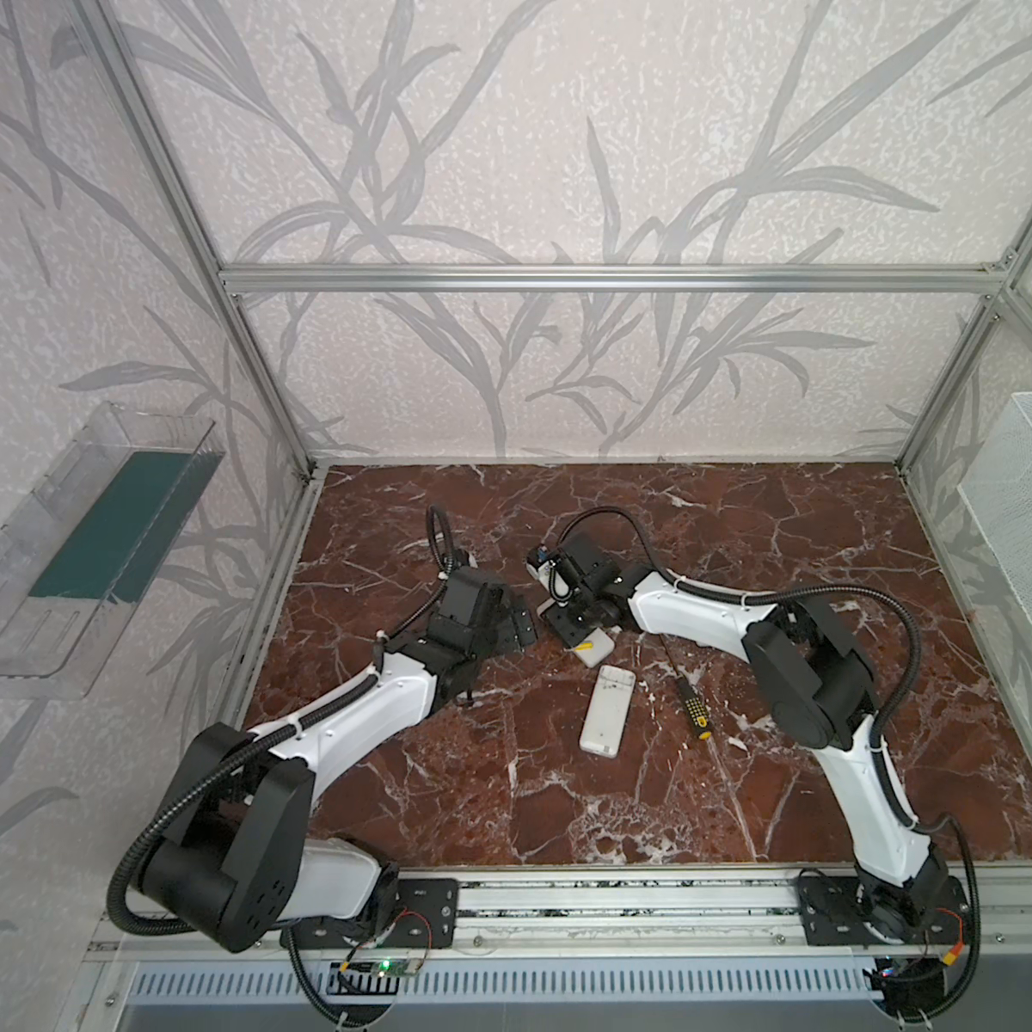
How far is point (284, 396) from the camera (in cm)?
115.5
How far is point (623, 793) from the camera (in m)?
0.85
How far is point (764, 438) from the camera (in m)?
1.26
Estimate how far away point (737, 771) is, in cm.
87.2
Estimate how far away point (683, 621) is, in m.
0.68
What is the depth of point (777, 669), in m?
0.56
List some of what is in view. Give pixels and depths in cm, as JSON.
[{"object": "white remote control", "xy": [610, 707], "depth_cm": 91.9}, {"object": "black yellow screwdriver", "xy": [699, 715], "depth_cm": 89.5}]
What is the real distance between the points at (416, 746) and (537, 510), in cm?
46.5
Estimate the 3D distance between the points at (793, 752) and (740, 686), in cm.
11.4
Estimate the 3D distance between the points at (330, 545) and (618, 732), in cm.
60.3
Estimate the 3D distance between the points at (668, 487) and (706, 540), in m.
0.14
